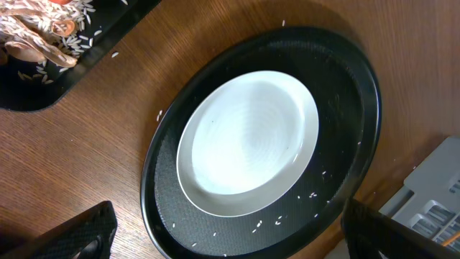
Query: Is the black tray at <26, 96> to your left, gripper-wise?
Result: Yes.
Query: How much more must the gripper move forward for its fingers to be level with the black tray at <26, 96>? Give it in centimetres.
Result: Moving straight along its axis, the tool tip reaches the level of the black tray at <26, 96> after 9.0cm.
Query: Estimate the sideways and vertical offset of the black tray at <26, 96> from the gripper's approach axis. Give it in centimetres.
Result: The sideways and vertical offset from the gripper's axis to the black tray at <26, 96> is 14.8cm left and 2.0cm up.
